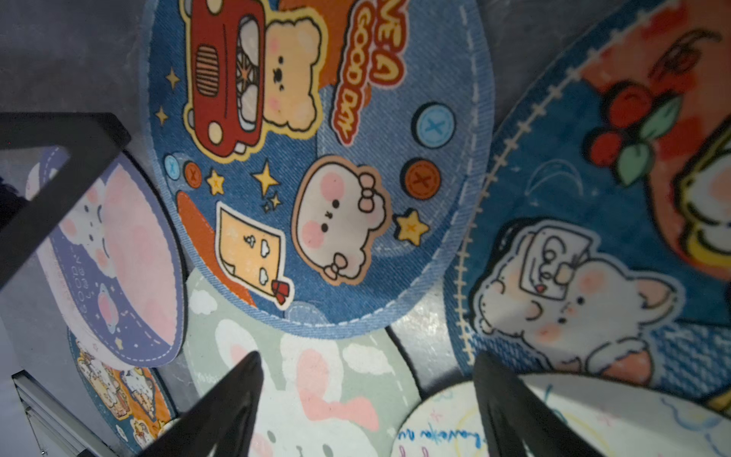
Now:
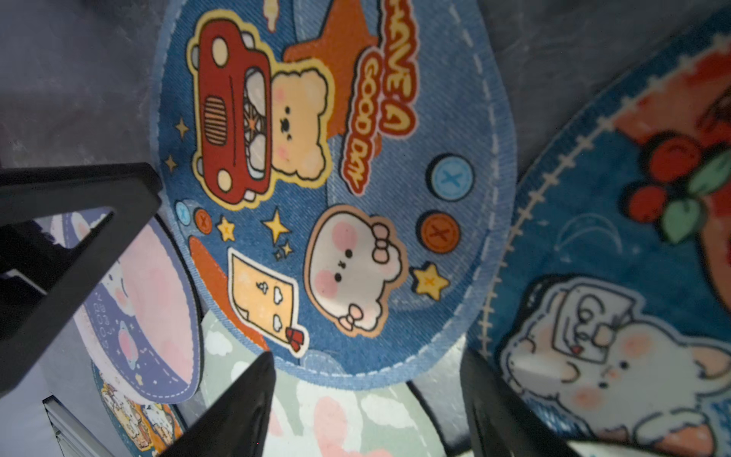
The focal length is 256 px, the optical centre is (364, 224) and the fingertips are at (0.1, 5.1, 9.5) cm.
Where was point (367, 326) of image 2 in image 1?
[351, 274]
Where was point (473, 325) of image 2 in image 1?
[449, 269]
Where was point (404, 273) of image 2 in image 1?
[388, 220]
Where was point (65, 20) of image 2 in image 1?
out of view
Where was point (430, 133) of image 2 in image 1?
[417, 82]
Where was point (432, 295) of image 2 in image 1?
[413, 241]
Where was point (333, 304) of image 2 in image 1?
[319, 254]
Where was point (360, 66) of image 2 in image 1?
[353, 16]
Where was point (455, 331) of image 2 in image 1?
[433, 275]
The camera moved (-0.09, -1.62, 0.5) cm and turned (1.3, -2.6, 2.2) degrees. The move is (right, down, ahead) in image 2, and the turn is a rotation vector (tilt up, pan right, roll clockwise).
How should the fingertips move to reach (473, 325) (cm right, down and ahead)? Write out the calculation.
In image 1: (449, 269)
Lens distortion: small
Without the rotation = (449, 269) rotated by (-1.3, 2.6, -2.2) degrees = (464, 272)
Shift in y = 272 - 325 = -53 px
Pixels from centre = 272 - 224 = 48 px
Depth = (focal length × move down - pixels from centre × move ahead) / shift = (256 × (-1.62) - 48 × 0.5) / (-53) = (-414.72 - 24) / (-53) = -438.72 / (-53) = 8.3 cm
Right of the camera ≈ 3.5 cm
Down from the camera ≈ 3.0 cm
Offset = (right, down, depth) - fingertips = (3.5, 3.0, 8.3) - (0.1, 5.1, 9.5) = (3.4, -2.1, -1.2) cm
If I closed now, would that point be between the fingertips? no
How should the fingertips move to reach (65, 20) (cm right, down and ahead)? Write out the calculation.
In image 1: out of view, so can't triangulate
Depth by eye ≈ 14.8 cm
Right of the camera ≈ -17.4 cm
Down from the camera ≈ -11.0 cm
Offset = (right, down, depth) - fingertips = (-17.4, -11.0, 14.8) - (0.1, 5.1, 9.5) = (-17.5, -16.1, 5.3) cm
If I closed now, would that point be between the fingertips? no
